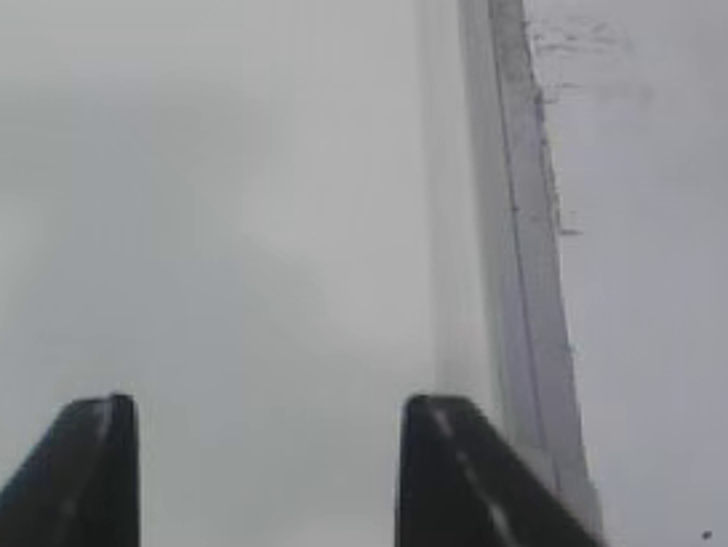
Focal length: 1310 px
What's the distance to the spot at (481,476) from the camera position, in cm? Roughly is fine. 10 cm.
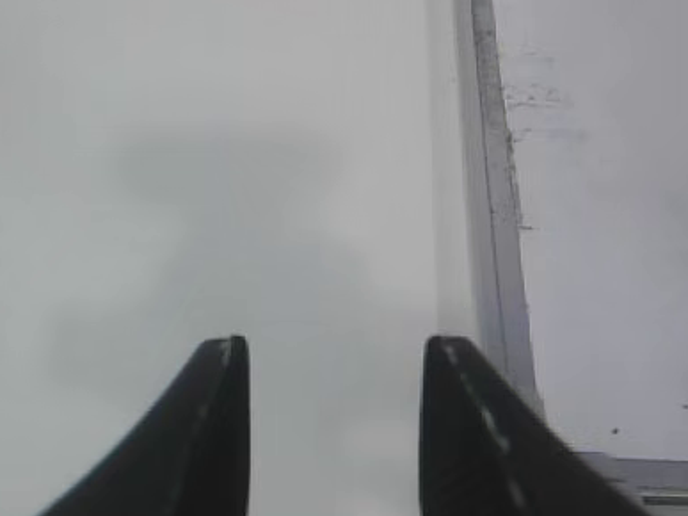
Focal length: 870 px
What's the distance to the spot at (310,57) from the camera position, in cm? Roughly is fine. 43 cm.
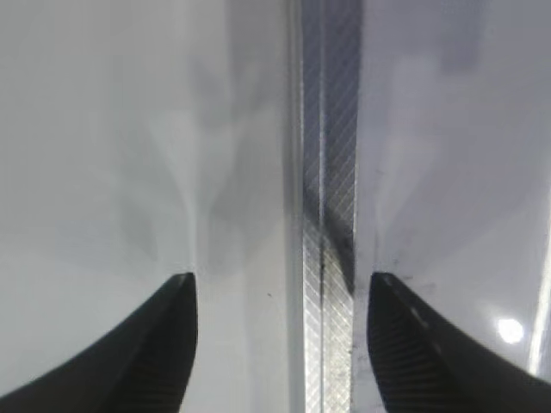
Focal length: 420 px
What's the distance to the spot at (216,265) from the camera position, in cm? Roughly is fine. 13 cm.
